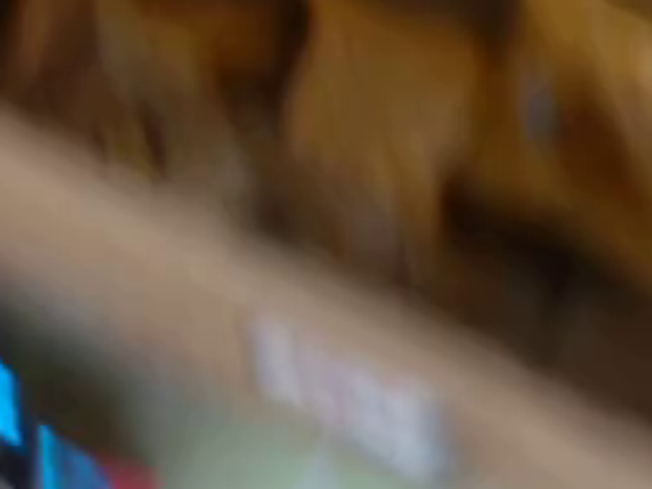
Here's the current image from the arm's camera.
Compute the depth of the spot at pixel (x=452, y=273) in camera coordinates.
Approximately 39.8 cm
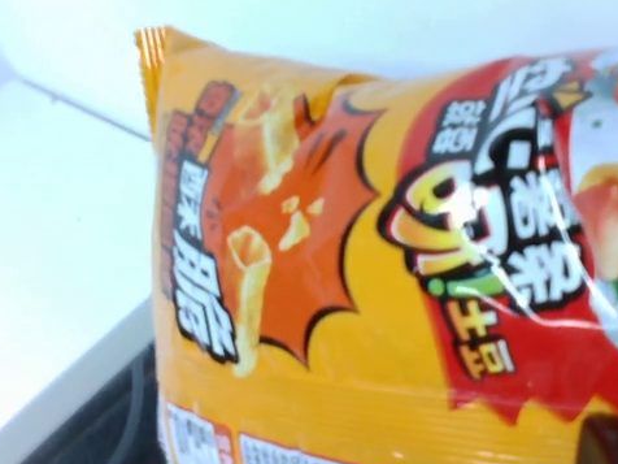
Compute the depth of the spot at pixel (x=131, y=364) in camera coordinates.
Approximately 69.0 cm
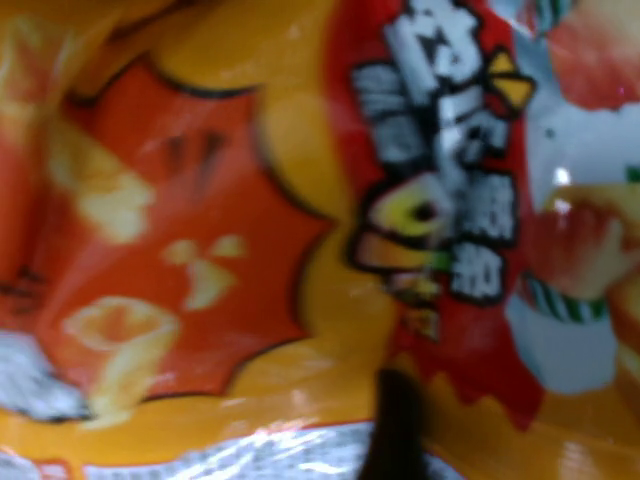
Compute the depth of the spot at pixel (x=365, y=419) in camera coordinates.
Approximately 11.4 cm
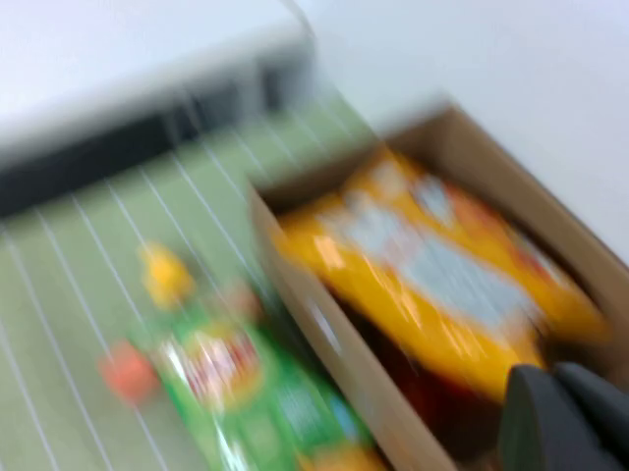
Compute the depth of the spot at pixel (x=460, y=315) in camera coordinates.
Approximately 42.6 cm
